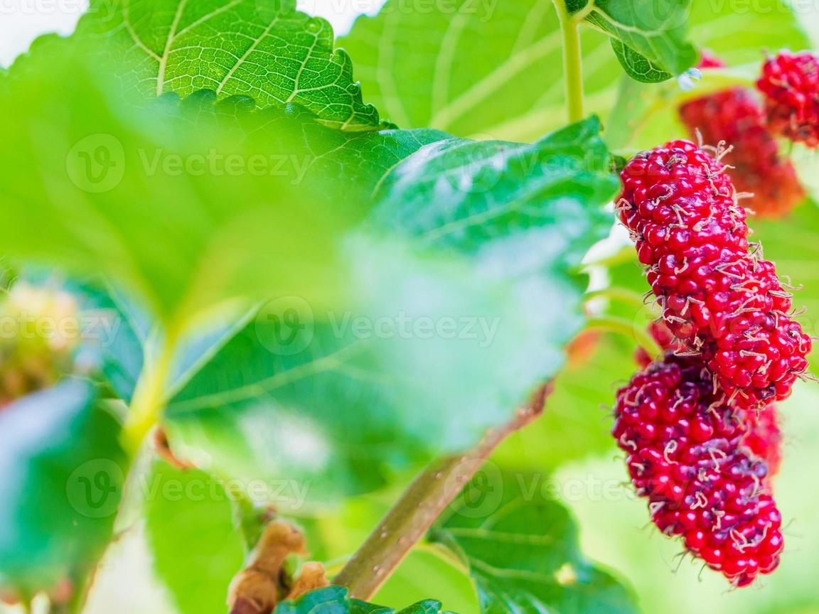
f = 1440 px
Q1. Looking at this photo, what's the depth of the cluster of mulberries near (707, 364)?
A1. Somewhere near 0.155m.

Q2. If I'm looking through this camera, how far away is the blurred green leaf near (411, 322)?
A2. 0.117m from the camera.

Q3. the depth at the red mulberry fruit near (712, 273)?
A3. Depth: 0.149m.

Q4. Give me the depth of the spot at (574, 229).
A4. 0.128m.

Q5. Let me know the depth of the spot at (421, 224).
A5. I'd estimate 0.126m.

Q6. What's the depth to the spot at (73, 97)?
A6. Looks like 0.111m.

